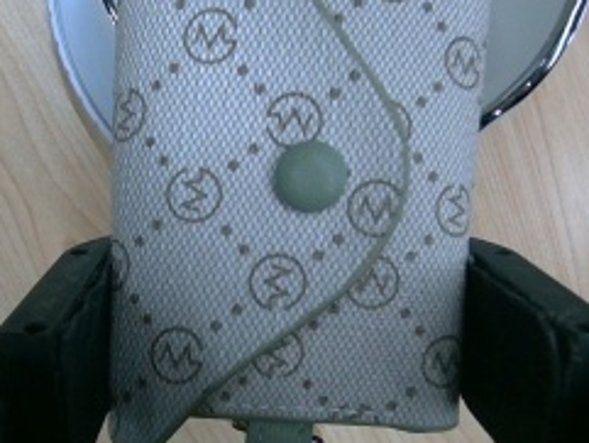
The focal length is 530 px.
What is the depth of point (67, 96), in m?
0.199
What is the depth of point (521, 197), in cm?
25.6
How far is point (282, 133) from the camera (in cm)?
7.9
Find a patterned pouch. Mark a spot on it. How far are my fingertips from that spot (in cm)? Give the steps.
Where the fingertips would meet: at (280, 268), depth ≈ 11.2 cm
Patterned pouch: at (296, 174), depth ≈ 7.8 cm
Ahead = object depth - fingertip depth = 7.8 - 11.2 = -3.4 cm
Right of the fingertips ≈ 0.0 cm
Down from the fingertips ≈ -1.6 cm
Total distance = √(ahead² + right² + down²) = √((-3.4)² + 0.0² + (-1.6)²) = 3.8 cm
